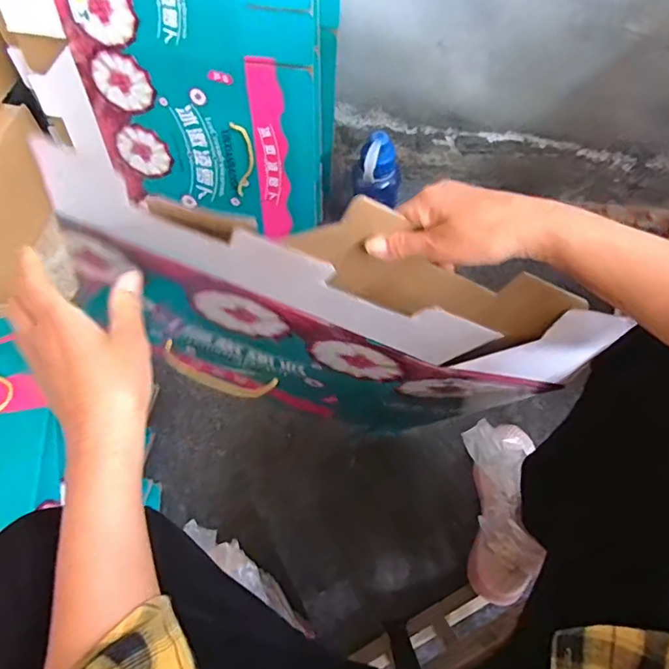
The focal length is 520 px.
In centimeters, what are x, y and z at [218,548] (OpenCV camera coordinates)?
(-13.8, 25.4, 61.5)

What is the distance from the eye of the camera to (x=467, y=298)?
1.365ft

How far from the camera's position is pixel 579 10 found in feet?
2.235

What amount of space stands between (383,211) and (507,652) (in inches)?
16.79

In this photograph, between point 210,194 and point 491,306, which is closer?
point 491,306

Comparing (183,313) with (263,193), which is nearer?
(183,313)

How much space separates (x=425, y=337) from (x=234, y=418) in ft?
1.672

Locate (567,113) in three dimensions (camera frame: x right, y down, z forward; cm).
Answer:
(37.5, -35.5, 83.2)

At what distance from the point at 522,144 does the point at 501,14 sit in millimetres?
245

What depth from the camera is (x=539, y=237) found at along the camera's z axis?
12.86 inches

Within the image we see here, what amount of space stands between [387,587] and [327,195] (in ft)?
2.299

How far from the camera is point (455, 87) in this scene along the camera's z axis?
2.700ft

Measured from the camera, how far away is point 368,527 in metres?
0.741

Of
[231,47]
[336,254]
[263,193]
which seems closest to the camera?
[336,254]

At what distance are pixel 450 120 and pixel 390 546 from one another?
0.692 metres

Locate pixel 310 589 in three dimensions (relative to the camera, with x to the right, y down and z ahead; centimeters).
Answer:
(-3.2, 34.7, 70.3)

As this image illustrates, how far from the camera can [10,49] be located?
2.675 ft

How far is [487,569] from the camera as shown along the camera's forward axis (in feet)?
2.155

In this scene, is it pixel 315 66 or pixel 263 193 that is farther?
pixel 263 193

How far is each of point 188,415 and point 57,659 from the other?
580mm

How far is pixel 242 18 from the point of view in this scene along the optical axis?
2.239 ft

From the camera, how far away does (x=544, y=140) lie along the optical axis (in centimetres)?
88.7

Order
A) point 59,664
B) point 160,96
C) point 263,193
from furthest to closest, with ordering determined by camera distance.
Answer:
point 263,193, point 160,96, point 59,664
